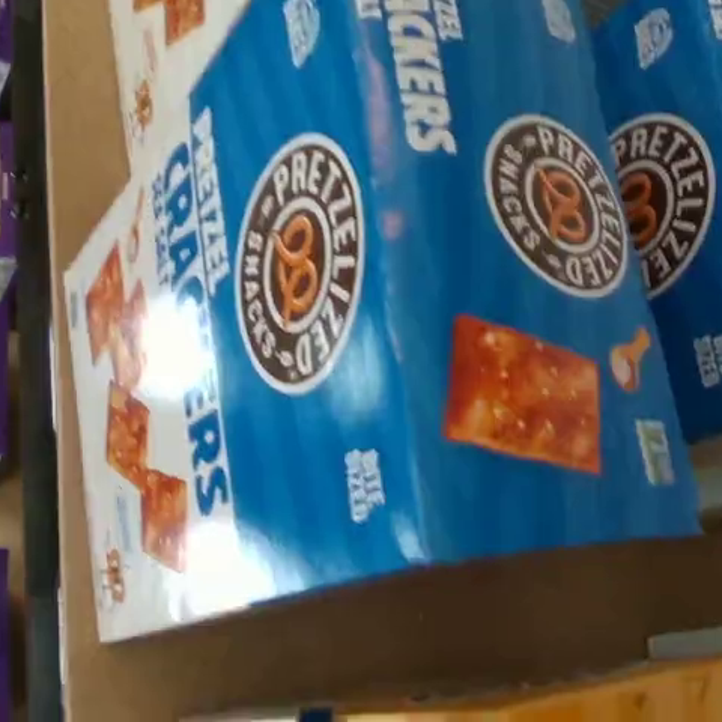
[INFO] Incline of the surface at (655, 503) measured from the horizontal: 7 deg
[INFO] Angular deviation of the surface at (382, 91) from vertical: 53 deg
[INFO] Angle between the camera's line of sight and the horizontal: 55 deg
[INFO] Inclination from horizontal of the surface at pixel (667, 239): 85 deg
